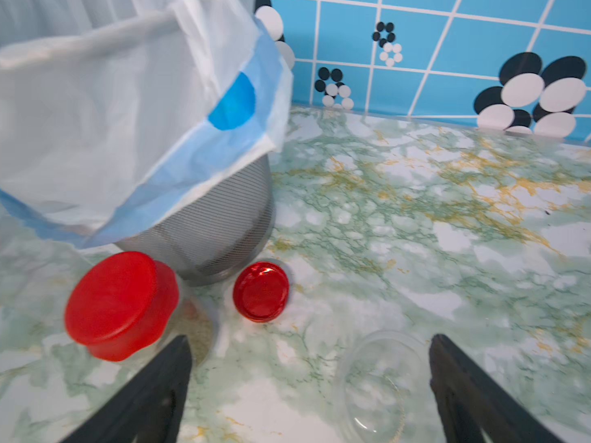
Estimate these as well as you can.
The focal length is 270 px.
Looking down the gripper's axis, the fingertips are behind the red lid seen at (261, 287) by 182 millimeters.
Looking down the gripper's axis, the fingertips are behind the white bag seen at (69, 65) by 75 millimeters.
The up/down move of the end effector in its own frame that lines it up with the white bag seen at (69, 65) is 82 millimeters up.
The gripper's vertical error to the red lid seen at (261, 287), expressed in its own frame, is 149 millimeters down.
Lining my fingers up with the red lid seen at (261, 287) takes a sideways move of 51 millimeters to the left.
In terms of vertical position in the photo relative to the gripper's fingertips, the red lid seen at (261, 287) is further up.
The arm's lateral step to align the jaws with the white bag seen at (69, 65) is 110 millimeters to the left.
